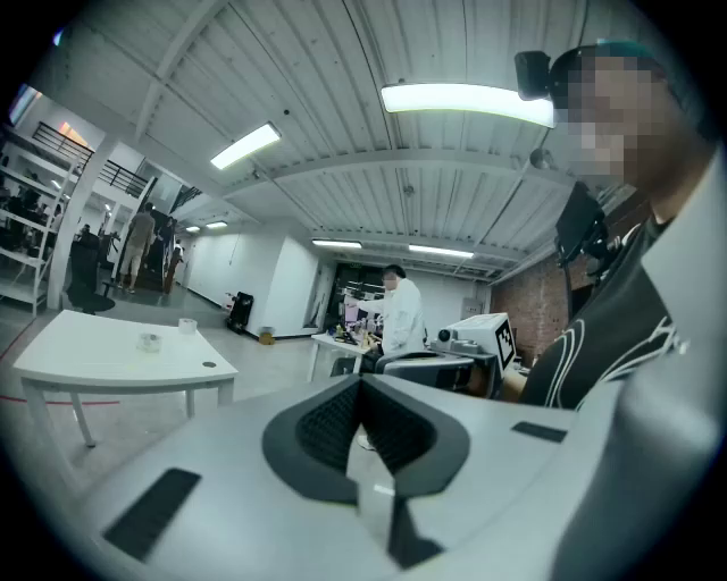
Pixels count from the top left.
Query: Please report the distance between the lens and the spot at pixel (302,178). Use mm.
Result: 2231 mm
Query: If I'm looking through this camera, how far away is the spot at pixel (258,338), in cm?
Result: 316.5 cm
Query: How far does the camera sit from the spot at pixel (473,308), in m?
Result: 4.018 m
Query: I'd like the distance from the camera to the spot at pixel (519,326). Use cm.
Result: 249.0 cm
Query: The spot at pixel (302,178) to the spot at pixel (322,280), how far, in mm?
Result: 2994 mm
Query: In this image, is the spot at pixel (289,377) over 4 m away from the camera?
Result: no
